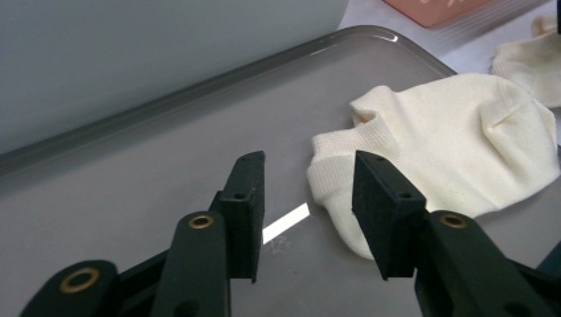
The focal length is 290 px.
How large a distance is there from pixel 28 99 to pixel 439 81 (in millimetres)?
212

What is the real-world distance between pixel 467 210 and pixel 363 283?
0.178 feet

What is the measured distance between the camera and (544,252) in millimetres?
132

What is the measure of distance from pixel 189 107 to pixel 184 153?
3.3cm

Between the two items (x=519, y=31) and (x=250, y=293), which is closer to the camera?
(x=250, y=293)

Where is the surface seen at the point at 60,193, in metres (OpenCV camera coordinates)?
(-0.104, 0.016, 0.135)

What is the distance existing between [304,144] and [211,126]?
54mm

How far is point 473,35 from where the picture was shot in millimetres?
230

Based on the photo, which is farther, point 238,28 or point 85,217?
point 238,28

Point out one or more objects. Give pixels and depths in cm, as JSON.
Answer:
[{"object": "cream sock", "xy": [449, 144], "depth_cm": 15.2}, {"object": "grey metal tray", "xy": [132, 172], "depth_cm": 14.3}]

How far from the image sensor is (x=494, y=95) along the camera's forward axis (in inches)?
6.39

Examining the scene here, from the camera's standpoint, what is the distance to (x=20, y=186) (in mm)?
135

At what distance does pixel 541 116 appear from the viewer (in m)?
0.151

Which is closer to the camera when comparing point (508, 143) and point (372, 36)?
point (508, 143)

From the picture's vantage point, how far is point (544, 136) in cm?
14.5

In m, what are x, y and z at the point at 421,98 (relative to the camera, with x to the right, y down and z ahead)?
(0.081, -0.035, 0.165)

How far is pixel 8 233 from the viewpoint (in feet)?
0.404

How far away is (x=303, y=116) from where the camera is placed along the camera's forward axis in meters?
0.170
